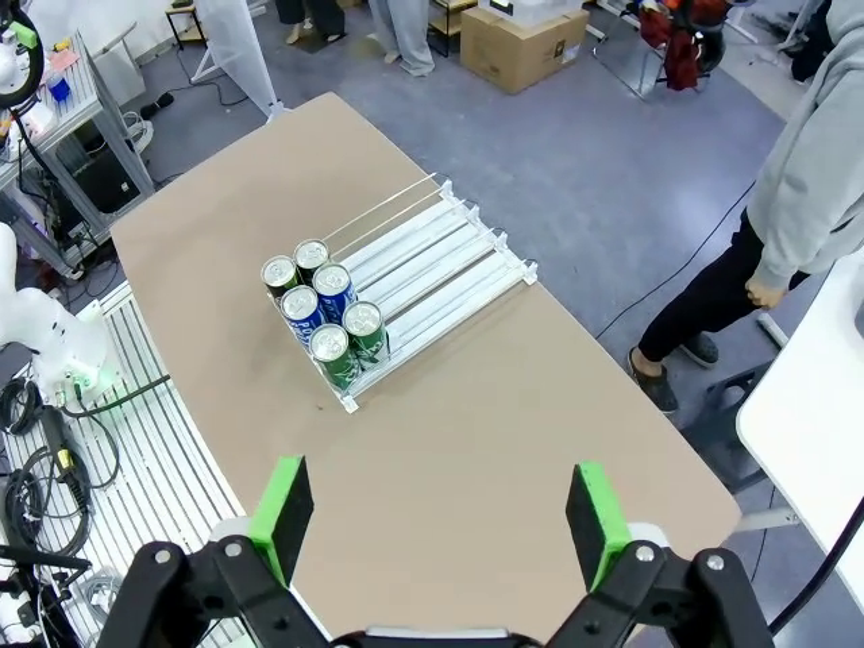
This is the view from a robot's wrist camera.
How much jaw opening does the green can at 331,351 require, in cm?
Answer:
Maybe 4.4 cm.
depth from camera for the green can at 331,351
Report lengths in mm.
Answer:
606 mm or so.
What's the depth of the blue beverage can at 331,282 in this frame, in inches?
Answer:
Roughly 25.4 in.
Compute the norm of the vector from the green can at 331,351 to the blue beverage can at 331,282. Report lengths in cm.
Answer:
I'd say 9.9 cm.
